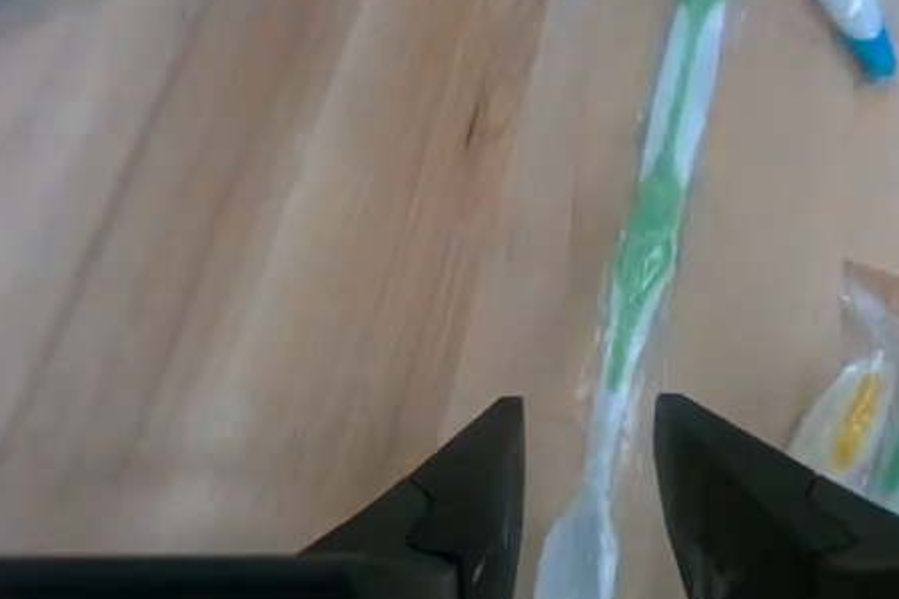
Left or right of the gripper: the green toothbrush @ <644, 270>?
right

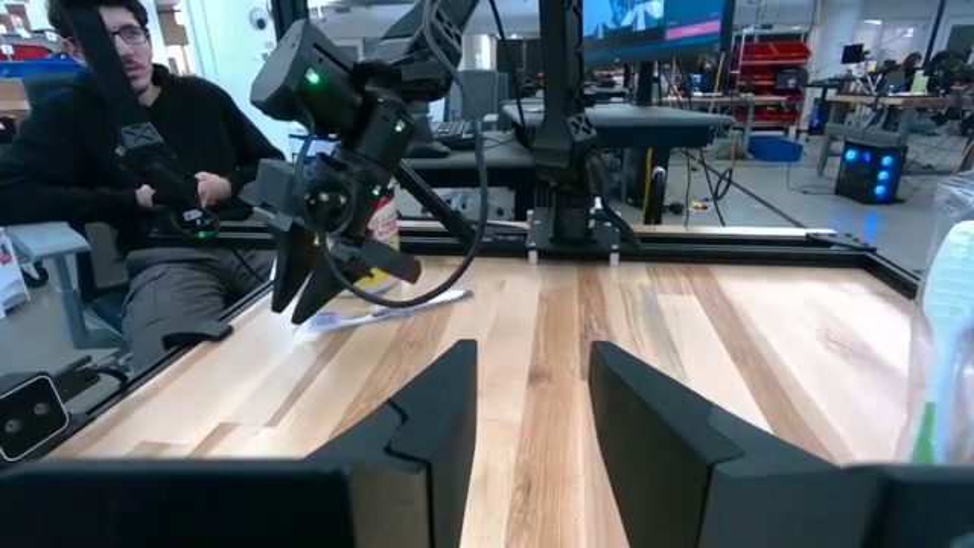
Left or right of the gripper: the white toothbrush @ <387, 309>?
left

